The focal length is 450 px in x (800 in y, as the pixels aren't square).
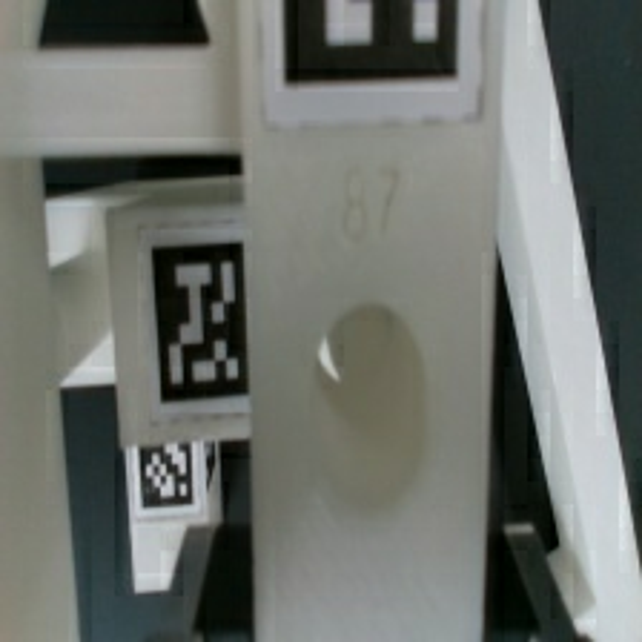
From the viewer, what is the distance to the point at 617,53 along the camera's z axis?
19.3cm

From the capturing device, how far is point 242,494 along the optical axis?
0.687 ft

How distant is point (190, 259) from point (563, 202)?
0.139 metres

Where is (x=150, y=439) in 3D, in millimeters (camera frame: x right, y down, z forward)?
(-40, 16, 104)

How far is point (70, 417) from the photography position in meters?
0.203

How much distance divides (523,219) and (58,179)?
7.32 inches

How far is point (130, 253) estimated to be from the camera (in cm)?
10.0

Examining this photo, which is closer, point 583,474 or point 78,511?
point 583,474

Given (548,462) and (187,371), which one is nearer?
(187,371)

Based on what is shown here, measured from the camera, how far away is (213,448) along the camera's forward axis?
199 millimetres

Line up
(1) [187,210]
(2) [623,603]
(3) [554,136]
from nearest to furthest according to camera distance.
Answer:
(1) [187,210], (3) [554,136], (2) [623,603]

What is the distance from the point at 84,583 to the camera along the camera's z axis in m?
0.211

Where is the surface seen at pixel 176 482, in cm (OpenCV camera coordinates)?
(-5.9, 3.7, 17.9)

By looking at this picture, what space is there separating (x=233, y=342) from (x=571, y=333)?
0.138 metres

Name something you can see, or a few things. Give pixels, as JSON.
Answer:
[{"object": "white chair slab", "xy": [359, 488]}]

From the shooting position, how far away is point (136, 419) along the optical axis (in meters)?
0.104

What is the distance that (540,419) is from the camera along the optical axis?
8.00 inches

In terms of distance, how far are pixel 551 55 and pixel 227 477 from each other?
17.5cm
